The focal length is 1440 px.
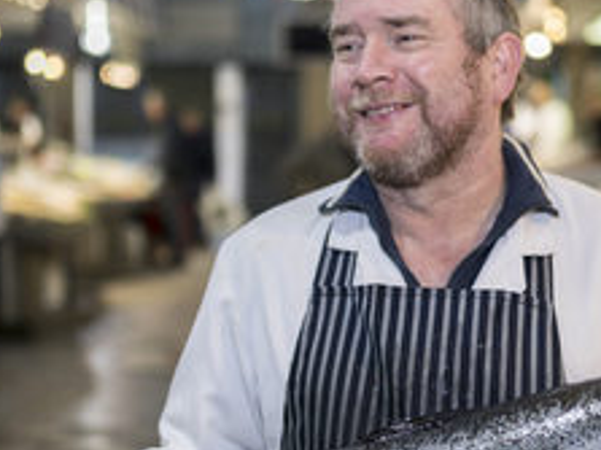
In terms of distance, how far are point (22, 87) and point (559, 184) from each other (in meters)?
23.0

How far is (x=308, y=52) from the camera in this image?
958 inches

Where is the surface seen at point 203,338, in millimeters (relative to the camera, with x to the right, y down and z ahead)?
(-157, 185, 2368)

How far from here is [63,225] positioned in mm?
15051

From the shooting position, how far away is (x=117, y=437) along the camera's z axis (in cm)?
950

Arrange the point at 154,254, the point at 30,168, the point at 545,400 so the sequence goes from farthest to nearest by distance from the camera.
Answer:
the point at 154,254, the point at 30,168, the point at 545,400

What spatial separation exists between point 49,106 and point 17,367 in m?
9.94

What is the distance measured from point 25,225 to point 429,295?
40.6 feet

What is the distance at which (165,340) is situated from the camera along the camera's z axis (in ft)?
47.1

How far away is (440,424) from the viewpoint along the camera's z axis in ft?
6.62

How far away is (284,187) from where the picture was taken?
1356cm

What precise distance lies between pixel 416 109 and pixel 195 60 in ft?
94.1

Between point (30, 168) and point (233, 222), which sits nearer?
point (30, 168)

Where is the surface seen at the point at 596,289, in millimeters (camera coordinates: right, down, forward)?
(468, 102, 2253)

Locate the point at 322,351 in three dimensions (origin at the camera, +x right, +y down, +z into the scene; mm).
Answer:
(35, 200, 2281)

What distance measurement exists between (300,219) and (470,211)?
29 centimetres

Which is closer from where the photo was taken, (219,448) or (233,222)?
(219,448)

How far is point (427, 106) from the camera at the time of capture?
2.16 meters

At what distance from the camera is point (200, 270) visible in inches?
888

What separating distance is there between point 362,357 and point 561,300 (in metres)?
0.33

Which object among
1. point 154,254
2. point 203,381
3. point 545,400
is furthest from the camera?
point 154,254

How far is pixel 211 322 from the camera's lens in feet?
7.75
